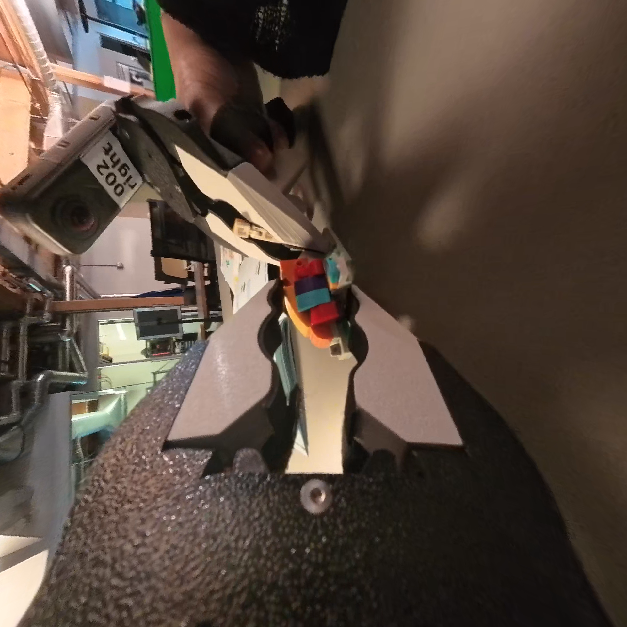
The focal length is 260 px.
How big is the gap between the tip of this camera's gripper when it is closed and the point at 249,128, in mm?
105

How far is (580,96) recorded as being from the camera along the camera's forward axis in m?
0.066

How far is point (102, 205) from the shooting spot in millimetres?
177

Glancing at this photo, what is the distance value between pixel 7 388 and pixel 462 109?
5.375 meters

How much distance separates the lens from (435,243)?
10.5cm

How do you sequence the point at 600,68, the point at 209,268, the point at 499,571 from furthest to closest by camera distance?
the point at 209,268
the point at 600,68
the point at 499,571

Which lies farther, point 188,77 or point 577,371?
point 188,77

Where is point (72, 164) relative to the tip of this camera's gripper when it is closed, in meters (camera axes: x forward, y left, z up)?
(0.002, 0.141, 0.072)

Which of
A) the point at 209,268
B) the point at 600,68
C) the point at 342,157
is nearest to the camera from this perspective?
the point at 600,68

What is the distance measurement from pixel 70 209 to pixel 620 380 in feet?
0.830

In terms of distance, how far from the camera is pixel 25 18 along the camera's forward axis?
12.892ft

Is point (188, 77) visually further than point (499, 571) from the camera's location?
Yes

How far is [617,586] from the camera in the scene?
2.59 inches

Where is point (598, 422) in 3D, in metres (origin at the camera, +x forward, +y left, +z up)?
(0.067, -0.073, -0.028)

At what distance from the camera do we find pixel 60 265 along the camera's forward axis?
192.04 inches

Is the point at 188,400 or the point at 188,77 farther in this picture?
the point at 188,77

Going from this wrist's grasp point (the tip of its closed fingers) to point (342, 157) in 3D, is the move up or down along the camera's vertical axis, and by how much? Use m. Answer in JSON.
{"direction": "up", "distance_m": 0.079}

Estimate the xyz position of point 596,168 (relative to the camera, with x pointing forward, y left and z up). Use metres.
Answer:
(0.064, -0.069, 0.036)

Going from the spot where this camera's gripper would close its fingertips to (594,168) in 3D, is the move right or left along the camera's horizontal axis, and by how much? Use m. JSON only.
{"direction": "right", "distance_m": 0.069}

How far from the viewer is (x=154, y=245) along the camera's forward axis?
1.858 metres

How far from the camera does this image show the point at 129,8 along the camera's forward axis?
13.948 feet

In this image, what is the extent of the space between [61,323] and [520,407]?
19.635 ft

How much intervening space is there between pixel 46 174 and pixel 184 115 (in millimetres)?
86

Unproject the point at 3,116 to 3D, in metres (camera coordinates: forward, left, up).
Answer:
(4.214, 4.972, 3.152)

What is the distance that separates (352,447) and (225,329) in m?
0.121

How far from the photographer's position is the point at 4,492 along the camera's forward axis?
3.293 m

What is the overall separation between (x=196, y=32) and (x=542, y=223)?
223 millimetres
